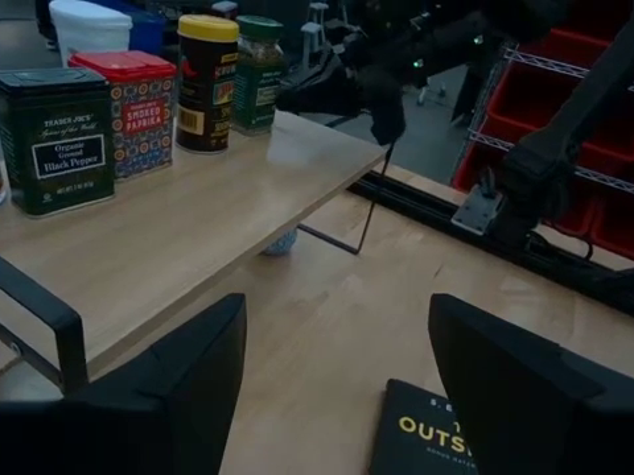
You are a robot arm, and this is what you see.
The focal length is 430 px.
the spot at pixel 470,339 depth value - 3.4 inches
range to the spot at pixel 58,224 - 10.3 inches
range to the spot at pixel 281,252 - 21.3 inches
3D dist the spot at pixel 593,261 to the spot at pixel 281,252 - 18.7 inches
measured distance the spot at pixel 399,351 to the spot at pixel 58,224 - 13.0 inches
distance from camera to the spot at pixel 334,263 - 21.5 inches
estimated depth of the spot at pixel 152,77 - 11.7 inches
